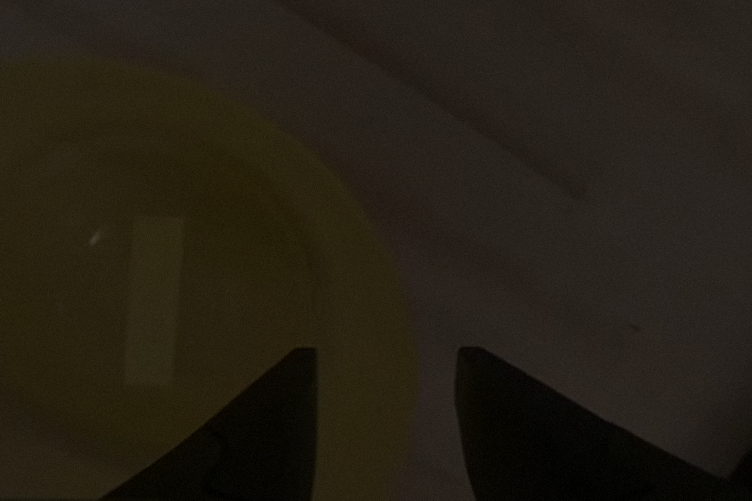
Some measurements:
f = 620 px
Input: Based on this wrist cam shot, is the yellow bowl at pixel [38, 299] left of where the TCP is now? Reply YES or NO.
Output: YES
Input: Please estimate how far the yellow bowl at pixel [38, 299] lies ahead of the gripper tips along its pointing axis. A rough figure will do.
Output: 6 cm
